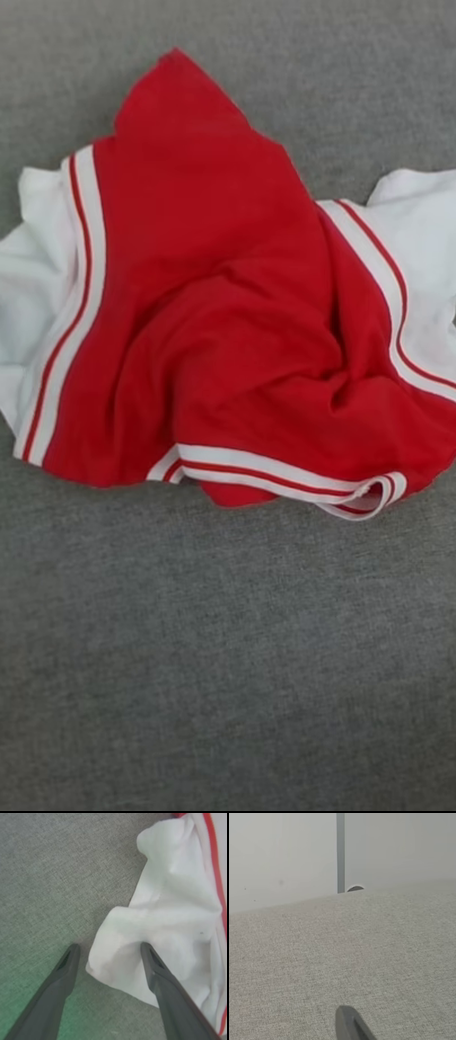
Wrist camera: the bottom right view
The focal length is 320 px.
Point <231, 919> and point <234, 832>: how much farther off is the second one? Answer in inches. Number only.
6.2
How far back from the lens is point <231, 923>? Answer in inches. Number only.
11.8
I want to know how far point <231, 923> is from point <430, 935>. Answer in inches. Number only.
7.0
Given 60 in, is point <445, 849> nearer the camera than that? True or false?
true
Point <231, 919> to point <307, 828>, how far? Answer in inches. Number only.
9.8
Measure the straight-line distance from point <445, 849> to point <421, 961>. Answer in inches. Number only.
17.5
